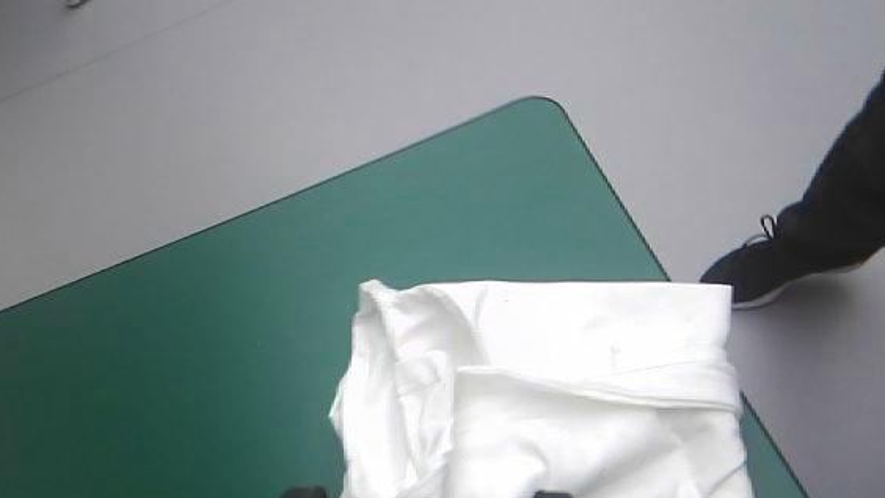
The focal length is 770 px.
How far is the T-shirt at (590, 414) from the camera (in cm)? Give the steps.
Real span ≈ 26.0 cm
Edges: (335, 426), (741, 407)
Span in the image = sqrt((741 - 335)^2 + (426 - 407)^2) = 406 px
Depth = focal length * real span / span in the image = 770 * 26.0 / 406 = 49.3 cm
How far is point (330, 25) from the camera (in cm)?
188.4
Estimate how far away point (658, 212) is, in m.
1.377
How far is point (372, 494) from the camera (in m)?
0.472
